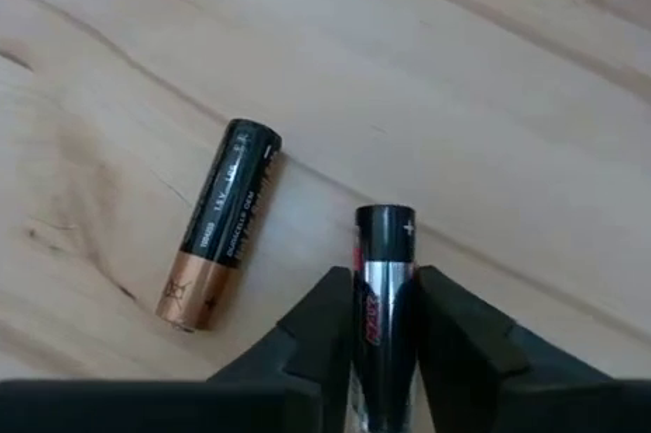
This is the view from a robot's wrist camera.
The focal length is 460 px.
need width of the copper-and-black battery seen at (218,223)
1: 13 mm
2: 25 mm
1: 13 mm
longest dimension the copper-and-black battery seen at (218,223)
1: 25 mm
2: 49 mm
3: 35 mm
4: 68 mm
2: 49 mm
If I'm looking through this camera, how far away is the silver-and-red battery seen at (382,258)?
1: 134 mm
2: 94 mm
2: 94 mm
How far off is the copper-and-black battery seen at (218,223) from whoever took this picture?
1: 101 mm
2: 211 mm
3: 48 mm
1: 101 mm
